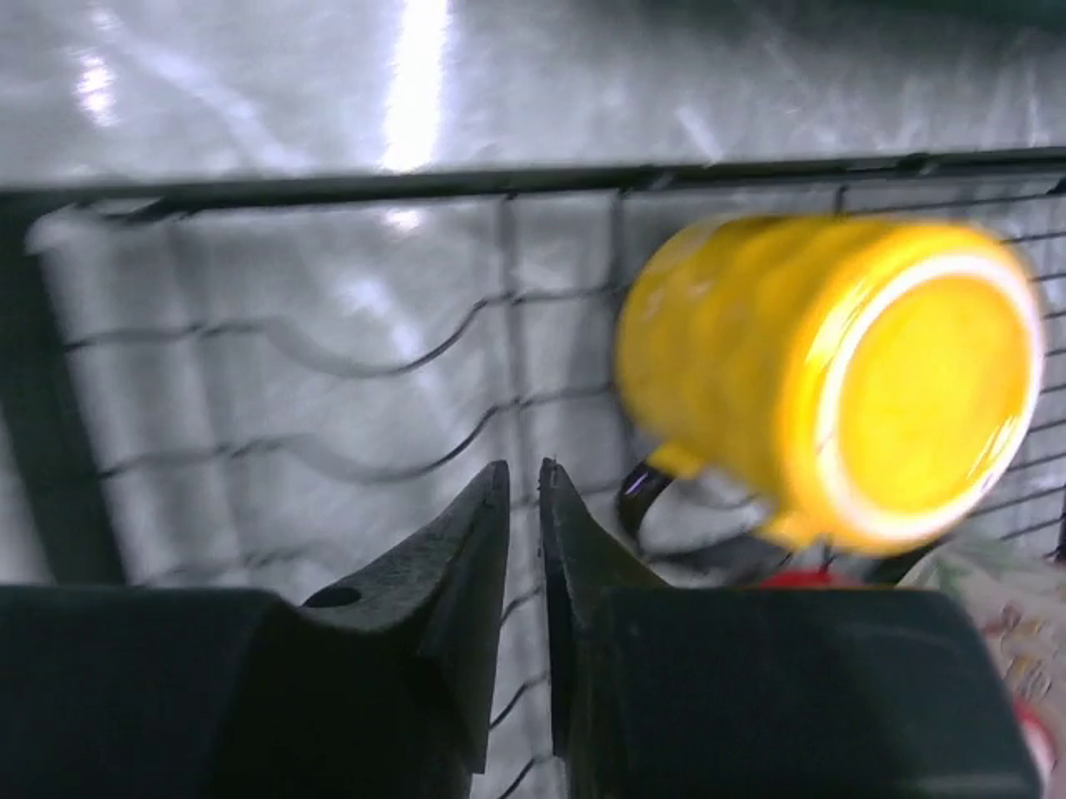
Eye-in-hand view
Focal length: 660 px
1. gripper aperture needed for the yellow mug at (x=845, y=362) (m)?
0.08
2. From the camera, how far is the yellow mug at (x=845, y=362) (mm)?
142
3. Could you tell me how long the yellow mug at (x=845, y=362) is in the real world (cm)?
12
